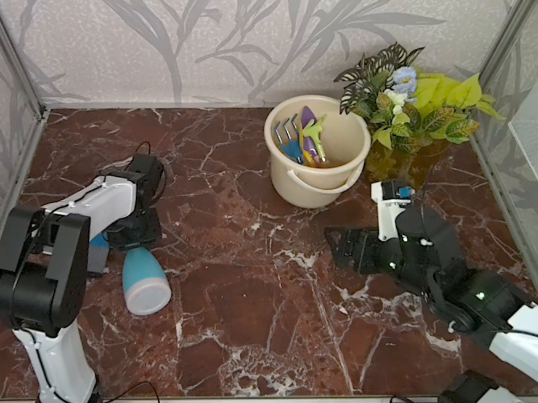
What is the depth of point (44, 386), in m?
0.599
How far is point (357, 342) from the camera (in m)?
0.845
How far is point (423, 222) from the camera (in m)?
0.582
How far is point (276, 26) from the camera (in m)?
1.092
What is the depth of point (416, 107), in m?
0.936
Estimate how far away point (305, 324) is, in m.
0.864
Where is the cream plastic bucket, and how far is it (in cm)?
(318, 146), 101.2 cm
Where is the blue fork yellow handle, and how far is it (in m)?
(291, 147), 1.007 m
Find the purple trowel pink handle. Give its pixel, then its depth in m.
(307, 116), 1.014 m
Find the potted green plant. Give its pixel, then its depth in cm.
(408, 111), 91.6 cm
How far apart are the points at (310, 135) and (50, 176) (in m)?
0.625
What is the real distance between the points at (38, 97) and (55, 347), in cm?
84.7
